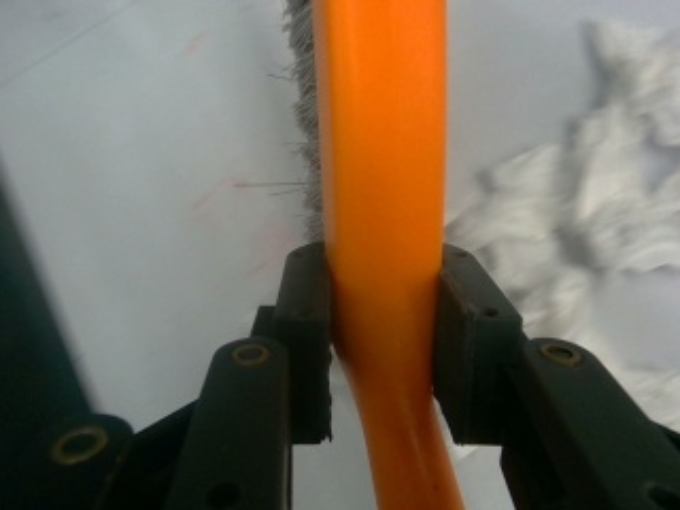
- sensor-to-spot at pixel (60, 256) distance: 8.7 inches
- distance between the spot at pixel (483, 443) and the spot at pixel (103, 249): 7.8 inches
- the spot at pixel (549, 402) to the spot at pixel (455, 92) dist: 6.8 inches
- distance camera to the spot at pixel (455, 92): 8.1 inches
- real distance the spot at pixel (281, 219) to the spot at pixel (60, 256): 4.4 inches
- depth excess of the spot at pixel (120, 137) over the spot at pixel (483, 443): 5.7 inches
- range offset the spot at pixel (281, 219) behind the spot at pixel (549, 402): 5.8 inches
